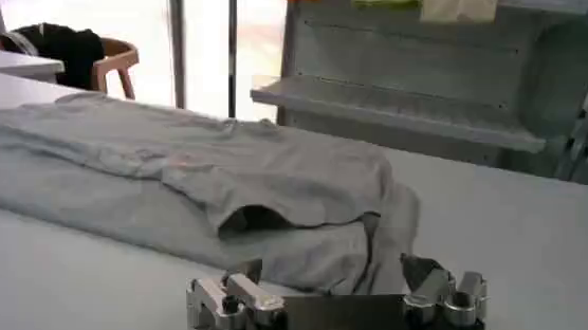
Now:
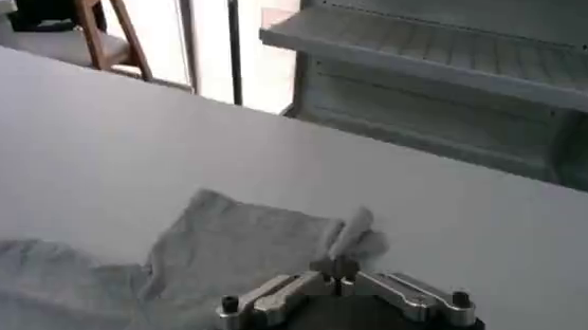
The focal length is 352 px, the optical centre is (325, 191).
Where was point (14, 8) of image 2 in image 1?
[62, 70]
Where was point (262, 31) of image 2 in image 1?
[253, 91]
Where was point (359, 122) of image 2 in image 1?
hidden
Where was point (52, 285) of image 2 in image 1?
[169, 180]
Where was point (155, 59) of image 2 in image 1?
hidden
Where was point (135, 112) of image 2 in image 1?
[184, 121]
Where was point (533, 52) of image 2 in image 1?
[462, 109]
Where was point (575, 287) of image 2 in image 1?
[459, 194]
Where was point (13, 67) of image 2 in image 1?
[89, 97]
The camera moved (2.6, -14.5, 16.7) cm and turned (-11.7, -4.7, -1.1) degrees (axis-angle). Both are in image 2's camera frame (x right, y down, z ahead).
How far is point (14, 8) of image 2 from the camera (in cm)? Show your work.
Same point in image 1: (62, 70)
Lens distortion: small
With the camera's turn undone = (62, 70) rotated by (11.7, 4.7, 1.1) degrees = (85, -13)
Parallax in x = 85 − 14 = 71 px
Pixels from centre = 85 − 325 = -240 px
Depth = (focal length × move right − pixels from centre × move ahead) ÷ parallax = (352 × 2.6 − (-240) × 16.7) ÷ 71 = (915.2 − (-4008)) ÷ 71 = 4923.2 ÷ 71 = 69.3 cm
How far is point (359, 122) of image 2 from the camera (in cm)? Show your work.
Same point in image 1: hidden, so can't triangulate
Depth by eye ≈ 130.9 cm
